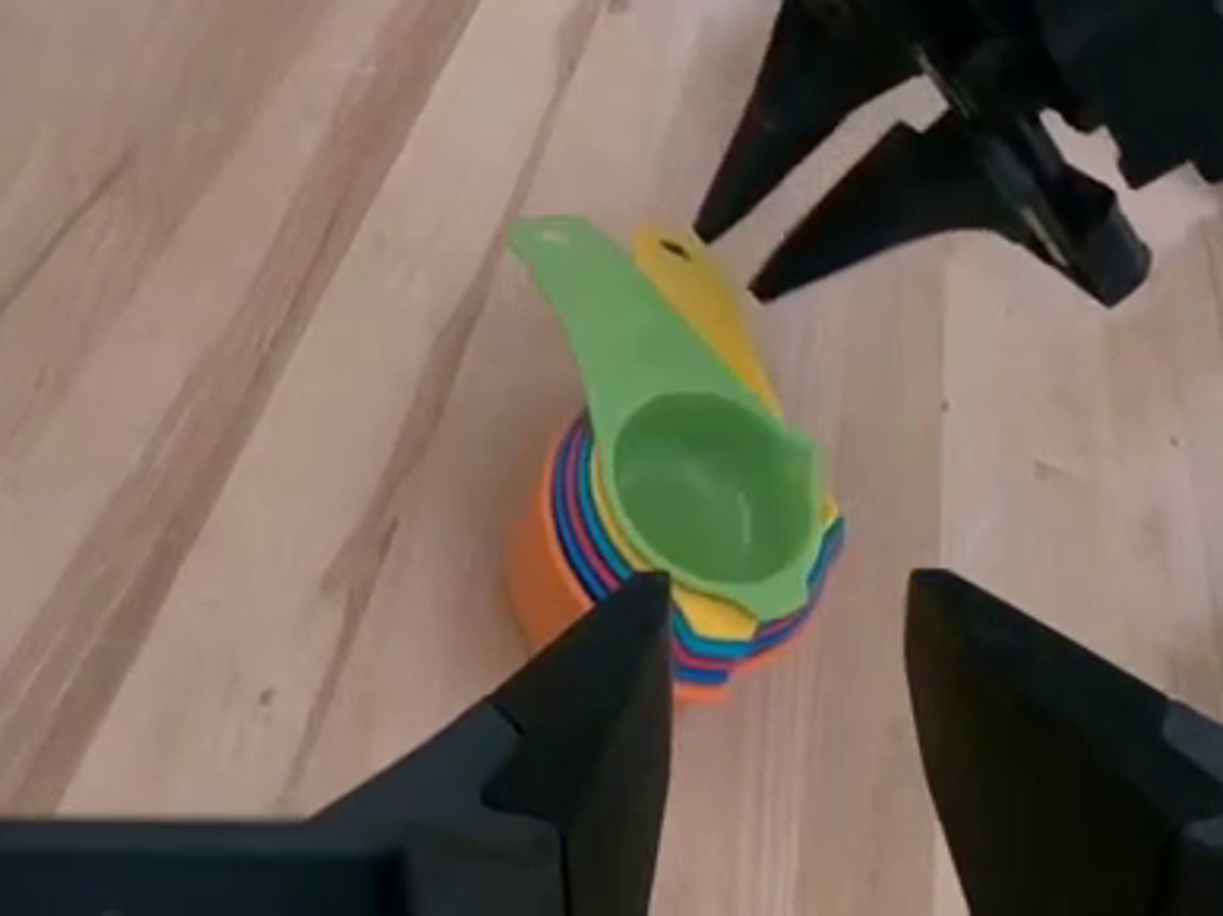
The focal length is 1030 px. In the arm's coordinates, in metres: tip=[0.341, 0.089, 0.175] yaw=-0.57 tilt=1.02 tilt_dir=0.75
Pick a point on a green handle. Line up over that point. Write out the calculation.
Green handle: at (573, 289)
Where the gripper would land: (450, 905)
Offset right in the image ≈ 0.000 m
Offset up in the image ≈ 0.143 m
Image right, in the arm's axes = (cos(yaw), sin(yaw)) = (cos(-0.57), sin(-0.57)) = (0.842, -0.540)
Image up, in the arm's axes = (-sin(yaw), cos(yaw)) = (0.540, 0.842)
Move = offset right × image right + offset up × image up = 0.000 × (0.842, -0.540) + 0.143 × (0.540, 0.842) = (0.077, 0.120) m
Target = tip + move = (0.341, 0.089) + (0.077, 0.120) = (0.418, 0.209) m
Distance to move = √(0.077² + 0.120²) = 0.143 m
Lined up before moving (within 0.02 m)? 0.143 ≥ 0.02, so no
